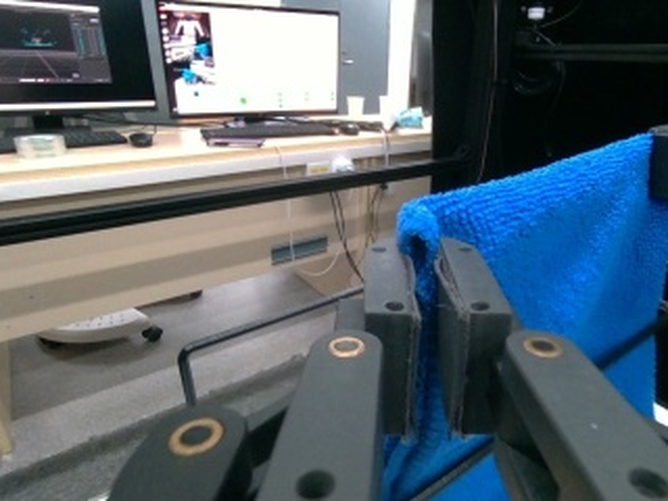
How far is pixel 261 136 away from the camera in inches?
58.70

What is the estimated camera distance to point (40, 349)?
1.704 m

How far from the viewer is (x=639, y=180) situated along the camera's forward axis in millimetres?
160

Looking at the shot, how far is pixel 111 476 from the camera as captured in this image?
1.206m

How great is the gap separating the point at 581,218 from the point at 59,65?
1.608m

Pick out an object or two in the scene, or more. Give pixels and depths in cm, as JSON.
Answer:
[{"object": "black frame bar", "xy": [191, 205], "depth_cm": 96.7}]

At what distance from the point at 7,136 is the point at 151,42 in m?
0.495

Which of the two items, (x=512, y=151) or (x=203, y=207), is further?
(x=512, y=151)

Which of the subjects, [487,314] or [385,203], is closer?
[487,314]

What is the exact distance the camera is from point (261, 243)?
1482 mm

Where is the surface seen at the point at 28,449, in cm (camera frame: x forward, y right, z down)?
(128.9, -82.3, 53.9)

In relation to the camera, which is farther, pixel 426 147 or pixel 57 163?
pixel 426 147

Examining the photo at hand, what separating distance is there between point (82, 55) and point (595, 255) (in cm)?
160.4

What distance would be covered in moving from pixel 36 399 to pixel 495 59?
171.5 centimetres

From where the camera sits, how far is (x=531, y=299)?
5.41 inches

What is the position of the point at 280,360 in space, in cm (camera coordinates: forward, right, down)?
(163.3, -18.6, 39.0)

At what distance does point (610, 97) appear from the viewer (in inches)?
45.66

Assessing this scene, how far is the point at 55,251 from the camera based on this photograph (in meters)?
1.193
